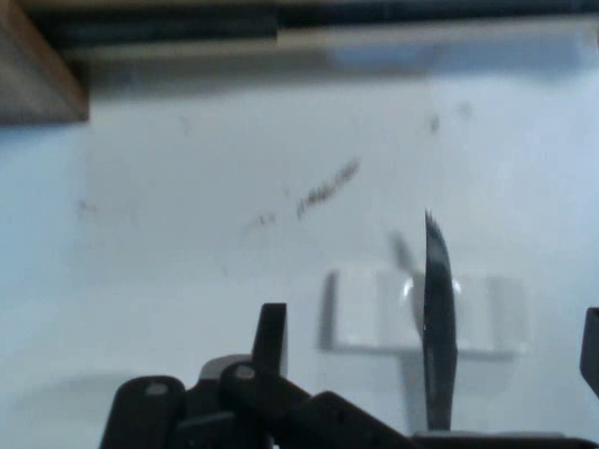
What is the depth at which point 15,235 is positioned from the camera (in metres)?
0.366

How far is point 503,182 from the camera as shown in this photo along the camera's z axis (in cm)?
38.8

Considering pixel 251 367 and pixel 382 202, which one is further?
pixel 382 202

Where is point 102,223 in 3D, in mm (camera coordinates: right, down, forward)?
(-107, 0, 370)

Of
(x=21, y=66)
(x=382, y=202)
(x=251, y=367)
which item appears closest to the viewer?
(x=251, y=367)

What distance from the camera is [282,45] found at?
0.344m

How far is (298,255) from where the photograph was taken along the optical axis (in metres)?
0.373

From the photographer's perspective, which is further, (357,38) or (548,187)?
(548,187)

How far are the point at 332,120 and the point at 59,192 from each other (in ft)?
0.514

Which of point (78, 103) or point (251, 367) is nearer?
point (251, 367)

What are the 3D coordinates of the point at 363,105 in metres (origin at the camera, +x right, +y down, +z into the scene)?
(0.037, -0.070, 0.392)

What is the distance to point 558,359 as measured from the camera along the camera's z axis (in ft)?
1.215

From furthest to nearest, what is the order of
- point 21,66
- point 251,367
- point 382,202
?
point 382,202 → point 21,66 → point 251,367

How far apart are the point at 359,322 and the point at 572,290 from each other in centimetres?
12.6

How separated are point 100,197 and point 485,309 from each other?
0.217 m

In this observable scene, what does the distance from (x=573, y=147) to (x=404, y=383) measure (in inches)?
6.72

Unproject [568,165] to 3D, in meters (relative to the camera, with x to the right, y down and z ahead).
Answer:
(0.157, -0.035, 0.392)

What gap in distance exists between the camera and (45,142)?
0.376m

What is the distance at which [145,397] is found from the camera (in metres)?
0.121

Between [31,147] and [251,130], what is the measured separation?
120 mm

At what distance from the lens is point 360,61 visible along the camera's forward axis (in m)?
0.396

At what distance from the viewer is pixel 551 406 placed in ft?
1.198

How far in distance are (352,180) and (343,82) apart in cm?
5.9
